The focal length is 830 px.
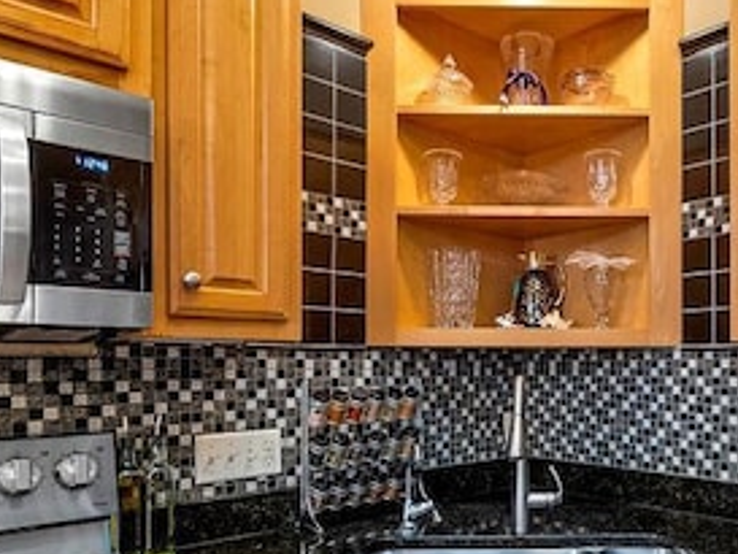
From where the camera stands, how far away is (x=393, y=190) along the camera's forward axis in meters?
1.92

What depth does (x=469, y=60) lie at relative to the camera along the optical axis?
215 cm

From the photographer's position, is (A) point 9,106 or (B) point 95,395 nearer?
(A) point 9,106

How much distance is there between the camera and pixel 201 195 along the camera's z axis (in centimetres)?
156

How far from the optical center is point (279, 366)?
196cm

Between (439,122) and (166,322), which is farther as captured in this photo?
(439,122)

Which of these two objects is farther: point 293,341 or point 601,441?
point 601,441

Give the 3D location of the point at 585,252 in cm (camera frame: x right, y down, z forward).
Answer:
(54, -6, 201)

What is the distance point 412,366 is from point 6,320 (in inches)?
43.1

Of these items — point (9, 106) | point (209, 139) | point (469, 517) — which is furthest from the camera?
point (469, 517)

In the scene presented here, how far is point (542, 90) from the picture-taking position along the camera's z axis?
6.59 ft

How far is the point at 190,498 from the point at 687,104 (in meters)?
1.37

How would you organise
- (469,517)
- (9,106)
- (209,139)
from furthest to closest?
(469,517)
(209,139)
(9,106)

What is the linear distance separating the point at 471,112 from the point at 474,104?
0.15m

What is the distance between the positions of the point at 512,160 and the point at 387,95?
1.45 feet

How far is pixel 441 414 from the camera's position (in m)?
2.20

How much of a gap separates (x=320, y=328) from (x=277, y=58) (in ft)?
1.73

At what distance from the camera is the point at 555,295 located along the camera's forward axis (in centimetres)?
204

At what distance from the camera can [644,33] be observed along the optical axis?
1908mm

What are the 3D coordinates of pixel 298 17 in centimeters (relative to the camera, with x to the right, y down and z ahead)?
(-12, -50, 172)

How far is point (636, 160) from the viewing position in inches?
75.4

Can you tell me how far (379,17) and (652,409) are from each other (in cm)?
115

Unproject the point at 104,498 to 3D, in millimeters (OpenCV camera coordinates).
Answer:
(-472, 416, 1641)
